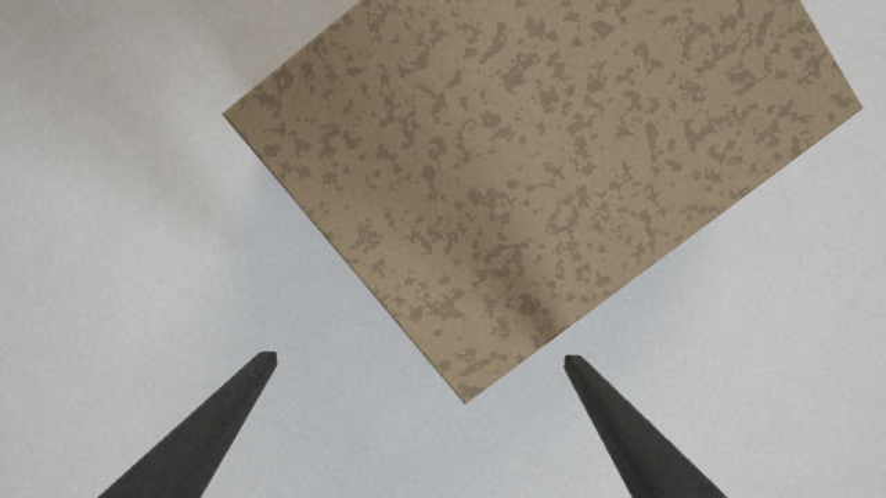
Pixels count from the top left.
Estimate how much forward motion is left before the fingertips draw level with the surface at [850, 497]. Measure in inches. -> 1.9
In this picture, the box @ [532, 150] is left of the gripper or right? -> right
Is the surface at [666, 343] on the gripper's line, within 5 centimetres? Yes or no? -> no
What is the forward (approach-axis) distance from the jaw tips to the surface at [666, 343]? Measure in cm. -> 4.7
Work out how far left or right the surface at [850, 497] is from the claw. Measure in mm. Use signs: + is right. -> 145
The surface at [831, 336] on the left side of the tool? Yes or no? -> no
